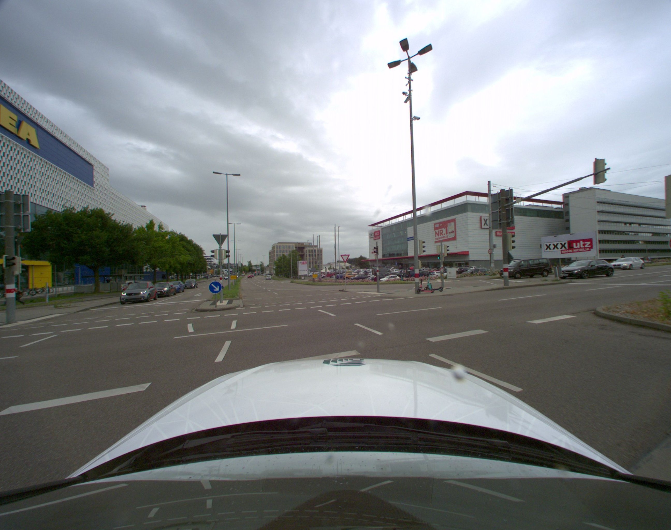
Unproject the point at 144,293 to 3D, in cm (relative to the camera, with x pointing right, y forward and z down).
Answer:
(-1445, 1858, 218)

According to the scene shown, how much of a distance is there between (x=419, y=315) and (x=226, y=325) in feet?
20.3

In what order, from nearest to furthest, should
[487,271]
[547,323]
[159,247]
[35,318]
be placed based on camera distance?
[547,323] < [35,318] < [487,271] < [159,247]

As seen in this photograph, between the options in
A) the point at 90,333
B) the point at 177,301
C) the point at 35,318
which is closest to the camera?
the point at 90,333

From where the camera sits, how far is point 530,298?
1024 centimetres

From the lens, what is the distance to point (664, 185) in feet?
21.4

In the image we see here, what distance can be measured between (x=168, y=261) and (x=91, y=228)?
24990 mm

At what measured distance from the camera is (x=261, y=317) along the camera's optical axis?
948 centimetres

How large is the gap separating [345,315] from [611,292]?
37.9 feet

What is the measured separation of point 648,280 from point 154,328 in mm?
24889

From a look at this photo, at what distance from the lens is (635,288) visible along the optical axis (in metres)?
11.4

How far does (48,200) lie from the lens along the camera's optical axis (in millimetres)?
47300

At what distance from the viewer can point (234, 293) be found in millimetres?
22673

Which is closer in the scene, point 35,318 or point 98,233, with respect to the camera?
point 35,318

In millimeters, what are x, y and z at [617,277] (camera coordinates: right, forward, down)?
(20708, 18759, 1009)

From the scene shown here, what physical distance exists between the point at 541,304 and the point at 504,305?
112 cm

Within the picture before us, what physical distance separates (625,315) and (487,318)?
2853 mm

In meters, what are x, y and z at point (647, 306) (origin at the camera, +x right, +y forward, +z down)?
(7.34, 6.00, 1.01)

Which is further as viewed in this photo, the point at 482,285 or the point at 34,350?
the point at 482,285

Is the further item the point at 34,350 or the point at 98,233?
the point at 98,233

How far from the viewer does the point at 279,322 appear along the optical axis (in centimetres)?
805

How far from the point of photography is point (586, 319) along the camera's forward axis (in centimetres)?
609

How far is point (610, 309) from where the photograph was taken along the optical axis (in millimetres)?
6366
